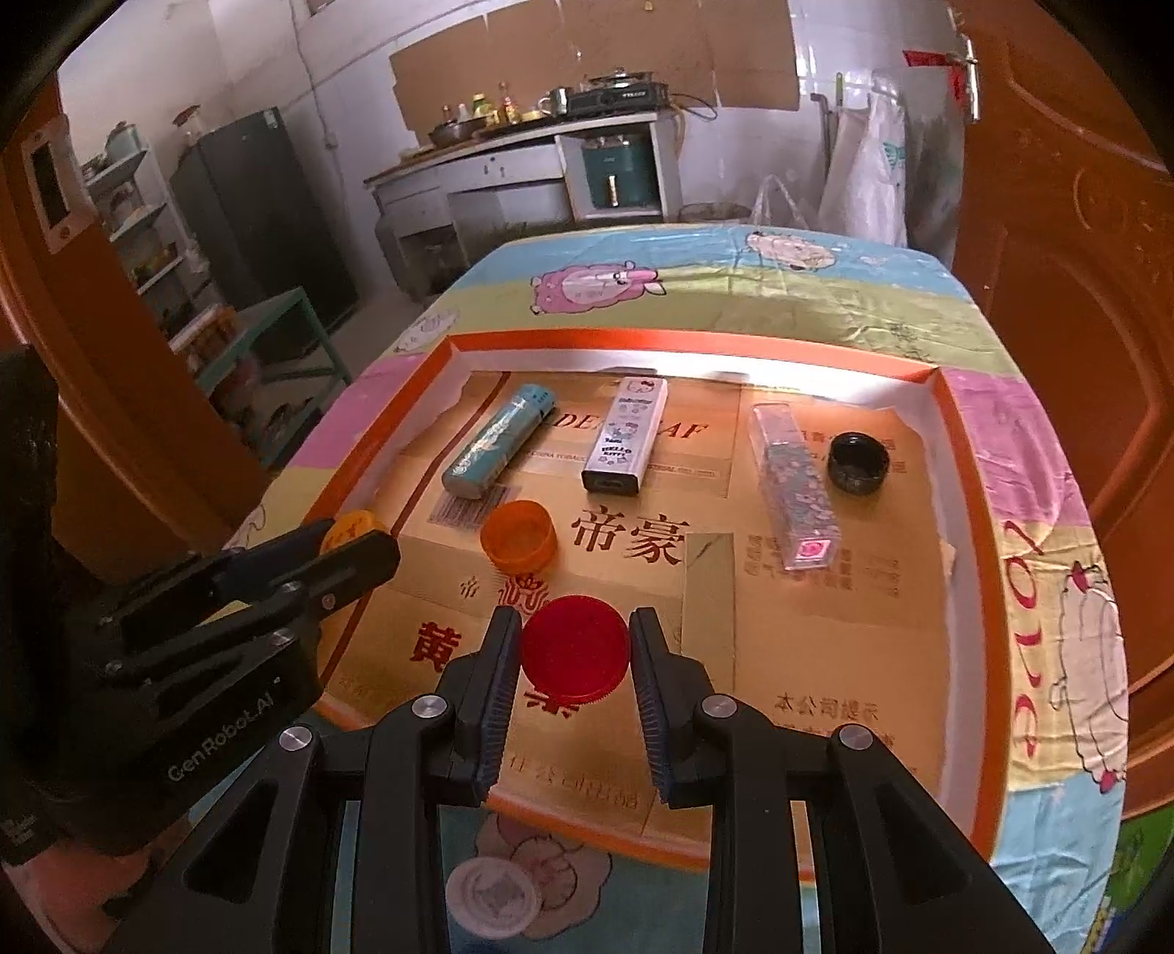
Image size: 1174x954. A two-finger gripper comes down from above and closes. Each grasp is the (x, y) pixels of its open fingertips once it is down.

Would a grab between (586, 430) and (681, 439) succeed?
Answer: Yes

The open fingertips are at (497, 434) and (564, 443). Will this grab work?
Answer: No

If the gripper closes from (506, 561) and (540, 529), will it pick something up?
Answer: No

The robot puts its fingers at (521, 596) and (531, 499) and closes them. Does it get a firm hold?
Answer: Yes

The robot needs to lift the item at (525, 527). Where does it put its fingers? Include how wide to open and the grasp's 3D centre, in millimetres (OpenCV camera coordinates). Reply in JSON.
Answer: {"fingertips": [[467, 572], [577, 517]], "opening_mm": 52, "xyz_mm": [-24, 17, 188]}

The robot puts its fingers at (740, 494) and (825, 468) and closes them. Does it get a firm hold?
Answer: Yes

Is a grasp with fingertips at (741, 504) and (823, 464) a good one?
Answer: Yes

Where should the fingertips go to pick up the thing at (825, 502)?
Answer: [[740, 488], [829, 481]]

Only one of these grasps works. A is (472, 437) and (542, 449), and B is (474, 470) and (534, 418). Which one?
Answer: A

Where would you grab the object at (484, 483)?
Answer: [[467, 429], [554, 454]]

